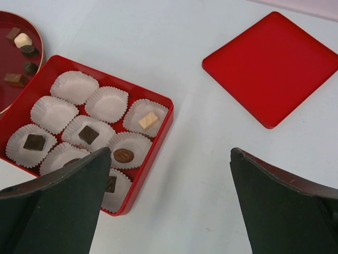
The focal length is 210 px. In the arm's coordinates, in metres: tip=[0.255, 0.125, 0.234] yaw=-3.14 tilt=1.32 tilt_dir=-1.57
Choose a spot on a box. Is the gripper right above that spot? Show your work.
Box: at (157, 139)
Where the gripper would land: (173, 192)
Gap right in the picture ~ -0.023 m
Gap up in the picture ~ 0.071 m
Picture right, in the arm's axes = (cos(yaw), sin(yaw)) = (cos(-3.14), sin(-3.14)) = (-1.000, -0.002)
Picture up, in the arm's axes = (-sin(yaw), cos(yaw)) = (0.002, -1.000)
Move = gap right * picture right + gap up * picture up = -0.023 * (-1.000, -0.002) + 0.071 * (0.002, -1.000) = (0.023, -0.071) m
New position = tip + move = (0.255, 0.125) + (0.023, -0.071) = (0.278, 0.054) m
Length of the move = sqrt(0.023**2 + (-0.071)**2) = 0.075 m
Lined up (within 0.02 m)? 0.075 >= 0.02, so no
